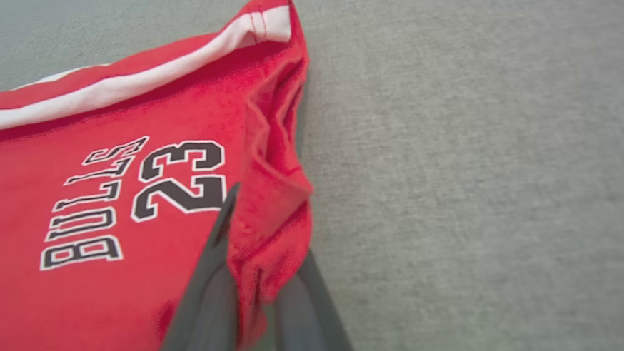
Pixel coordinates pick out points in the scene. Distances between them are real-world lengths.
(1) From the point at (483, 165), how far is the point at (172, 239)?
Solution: 4.1 inches
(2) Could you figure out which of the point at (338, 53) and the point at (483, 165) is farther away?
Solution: the point at (338, 53)
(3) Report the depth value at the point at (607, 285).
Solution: 4.1 inches
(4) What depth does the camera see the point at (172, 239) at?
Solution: 4.0 inches
